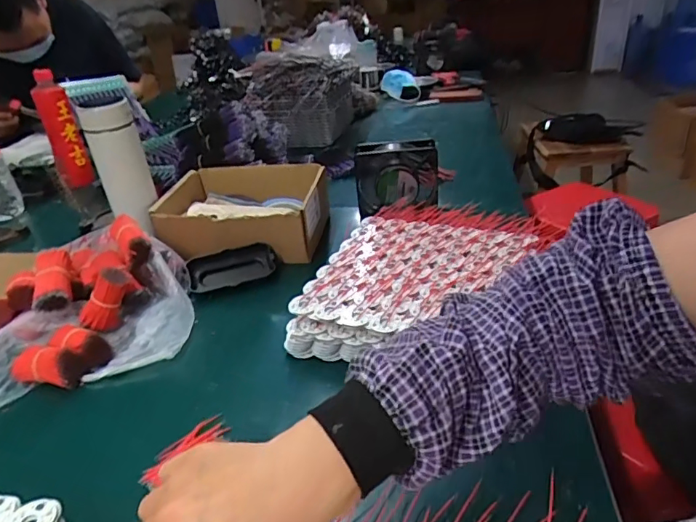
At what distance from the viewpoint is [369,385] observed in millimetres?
306

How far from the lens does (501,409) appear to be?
0.983 ft

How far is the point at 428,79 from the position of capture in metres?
1.55

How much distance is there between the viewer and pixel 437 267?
56.5cm

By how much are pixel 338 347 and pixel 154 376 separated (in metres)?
0.20

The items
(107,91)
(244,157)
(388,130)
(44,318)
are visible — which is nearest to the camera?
(44,318)

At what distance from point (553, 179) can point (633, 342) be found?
143.3 centimetres

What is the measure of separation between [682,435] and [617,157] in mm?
1210

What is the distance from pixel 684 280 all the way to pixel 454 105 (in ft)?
3.90

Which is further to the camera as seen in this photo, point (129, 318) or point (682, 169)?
point (682, 169)

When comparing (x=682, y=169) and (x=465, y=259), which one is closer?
(x=465, y=259)

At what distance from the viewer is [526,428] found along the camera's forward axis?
33.4 cm

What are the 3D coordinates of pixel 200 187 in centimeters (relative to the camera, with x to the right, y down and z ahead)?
(-23.5, -11.6, 82.1)

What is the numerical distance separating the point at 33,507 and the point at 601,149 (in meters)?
1.68

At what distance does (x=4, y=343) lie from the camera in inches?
22.30

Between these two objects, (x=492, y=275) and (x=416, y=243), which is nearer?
(x=492, y=275)

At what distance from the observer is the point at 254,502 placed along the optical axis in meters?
0.27

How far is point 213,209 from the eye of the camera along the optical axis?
2.456 feet

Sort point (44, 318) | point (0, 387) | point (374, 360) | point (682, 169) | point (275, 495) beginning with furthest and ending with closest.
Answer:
point (682, 169)
point (44, 318)
point (0, 387)
point (374, 360)
point (275, 495)

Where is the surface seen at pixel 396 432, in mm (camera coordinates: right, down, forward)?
(27, 97, 289)

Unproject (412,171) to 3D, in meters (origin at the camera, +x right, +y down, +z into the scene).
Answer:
(0.094, -0.130, 0.743)

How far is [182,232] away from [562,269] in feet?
1.74

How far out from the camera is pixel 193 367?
0.54 metres
